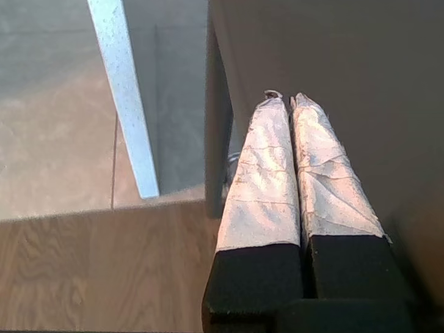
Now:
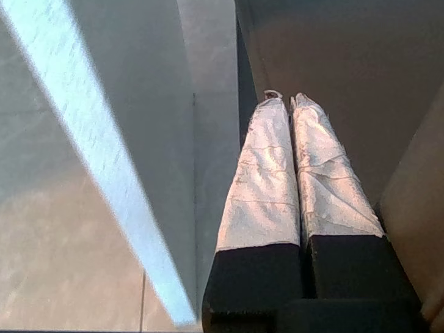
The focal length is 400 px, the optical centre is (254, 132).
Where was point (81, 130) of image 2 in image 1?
out of view
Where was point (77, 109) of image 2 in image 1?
out of view
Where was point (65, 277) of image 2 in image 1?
[43, 164]
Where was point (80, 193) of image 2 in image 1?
[54, 102]
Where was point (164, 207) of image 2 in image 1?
[140, 77]
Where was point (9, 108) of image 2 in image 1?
out of view
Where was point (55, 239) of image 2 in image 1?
[33, 136]
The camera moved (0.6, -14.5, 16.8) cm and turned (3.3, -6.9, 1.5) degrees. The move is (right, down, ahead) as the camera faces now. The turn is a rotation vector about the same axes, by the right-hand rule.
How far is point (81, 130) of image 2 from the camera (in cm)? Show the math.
Match in image 1: out of view, so can't triangulate
Estimated depth ≈ 32.2 cm
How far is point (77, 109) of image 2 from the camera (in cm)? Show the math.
Match in image 1: out of view, so can't triangulate
Estimated depth ≈ 30.5 cm
